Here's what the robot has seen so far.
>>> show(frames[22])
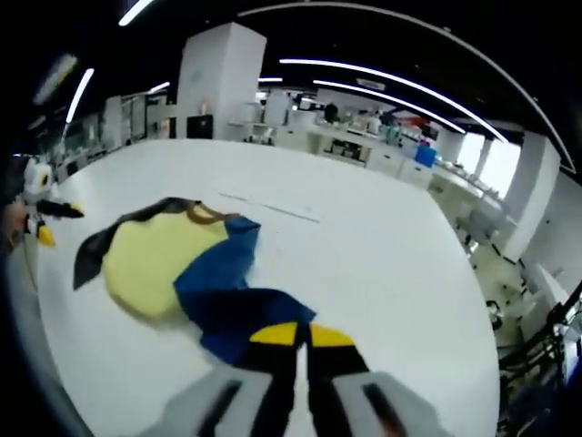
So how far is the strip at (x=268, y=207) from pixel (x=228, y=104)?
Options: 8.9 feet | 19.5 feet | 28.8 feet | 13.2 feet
8.9 feet

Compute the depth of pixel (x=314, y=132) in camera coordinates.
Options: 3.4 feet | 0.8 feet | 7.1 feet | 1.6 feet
7.1 feet

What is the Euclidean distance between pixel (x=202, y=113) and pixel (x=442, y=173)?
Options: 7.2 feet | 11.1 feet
11.1 feet

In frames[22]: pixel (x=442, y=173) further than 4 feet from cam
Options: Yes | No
Yes

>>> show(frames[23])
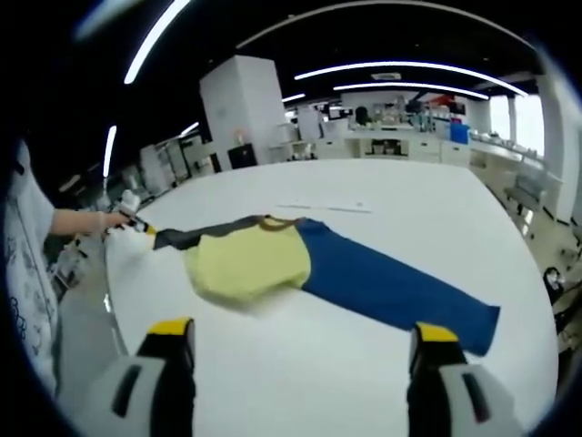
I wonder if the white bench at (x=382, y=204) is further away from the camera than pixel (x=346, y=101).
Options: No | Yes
No

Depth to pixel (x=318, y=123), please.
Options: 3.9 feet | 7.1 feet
7.1 feet

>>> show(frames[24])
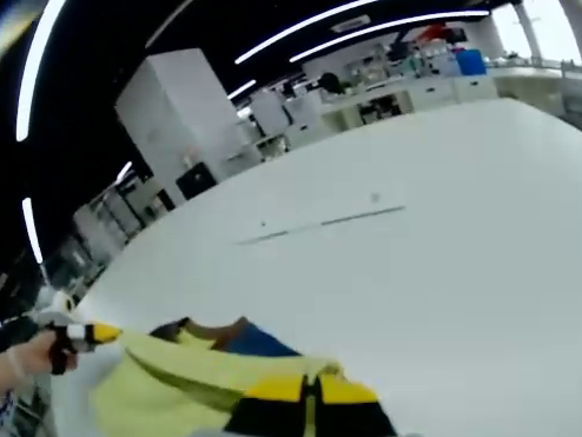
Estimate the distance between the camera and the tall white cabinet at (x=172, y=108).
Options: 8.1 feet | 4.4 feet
8.1 feet

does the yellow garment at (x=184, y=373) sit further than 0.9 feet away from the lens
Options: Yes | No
No

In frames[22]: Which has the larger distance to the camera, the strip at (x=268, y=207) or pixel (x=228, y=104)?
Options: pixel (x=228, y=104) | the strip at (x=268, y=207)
pixel (x=228, y=104)

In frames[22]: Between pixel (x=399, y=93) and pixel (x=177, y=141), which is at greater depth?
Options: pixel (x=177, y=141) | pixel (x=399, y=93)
pixel (x=399, y=93)

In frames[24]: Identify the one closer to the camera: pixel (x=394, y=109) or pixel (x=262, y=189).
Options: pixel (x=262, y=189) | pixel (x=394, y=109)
pixel (x=262, y=189)

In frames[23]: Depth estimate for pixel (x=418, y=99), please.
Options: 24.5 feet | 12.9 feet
12.9 feet

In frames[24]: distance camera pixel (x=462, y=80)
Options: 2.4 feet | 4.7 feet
4.7 feet

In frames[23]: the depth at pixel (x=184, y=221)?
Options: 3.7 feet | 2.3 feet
2.3 feet

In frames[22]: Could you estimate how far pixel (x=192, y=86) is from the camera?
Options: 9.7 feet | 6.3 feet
6.3 feet

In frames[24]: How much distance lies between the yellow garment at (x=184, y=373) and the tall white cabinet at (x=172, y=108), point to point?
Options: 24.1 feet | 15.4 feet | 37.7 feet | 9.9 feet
9.9 feet

